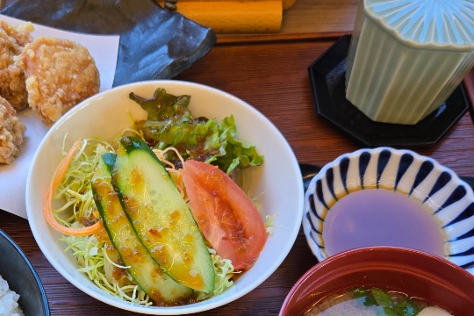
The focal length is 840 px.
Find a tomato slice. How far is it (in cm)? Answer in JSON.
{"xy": [224, 214], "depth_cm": 47.2}
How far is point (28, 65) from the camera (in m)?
0.520
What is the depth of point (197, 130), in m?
0.490
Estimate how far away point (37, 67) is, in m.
0.514
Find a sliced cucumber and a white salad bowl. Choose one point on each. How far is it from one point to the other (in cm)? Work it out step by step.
Sliced cucumber: pixel (161, 216), depth ≈ 45.7 cm
White salad bowl: pixel (254, 180), depth ≈ 49.0 cm
Offset in the image plane ≈ 6.0 cm
Depth offset = 49.0 - 45.7 = 3.3 cm
Total distance = √(offset in the image plane² + depth offset²) = √(6.0² + 3.3²) = 6.8 cm
